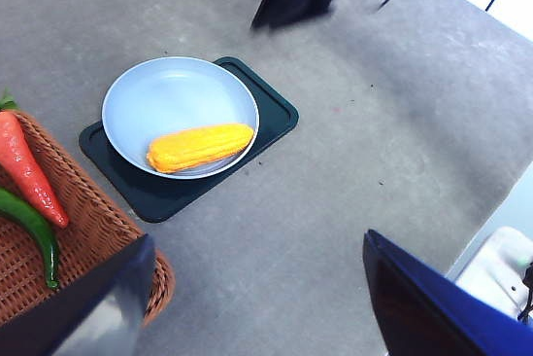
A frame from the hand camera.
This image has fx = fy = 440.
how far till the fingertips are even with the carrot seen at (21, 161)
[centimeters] I'd say 33 centimeters.
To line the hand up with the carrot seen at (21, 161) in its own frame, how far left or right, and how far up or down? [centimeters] You'd move 25 centimeters left and 12 centimeters down.
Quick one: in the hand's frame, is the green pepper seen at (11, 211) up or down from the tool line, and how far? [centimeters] You'd move 16 centimeters down.
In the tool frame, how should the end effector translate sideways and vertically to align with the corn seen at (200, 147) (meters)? Move 0.08 meters left and 0.13 meters down.
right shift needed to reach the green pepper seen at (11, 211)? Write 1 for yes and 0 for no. 0
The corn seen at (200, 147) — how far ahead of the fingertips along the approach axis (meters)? Estimated 0.40 meters.
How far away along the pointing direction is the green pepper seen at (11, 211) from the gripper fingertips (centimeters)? About 29 centimeters along the axis.
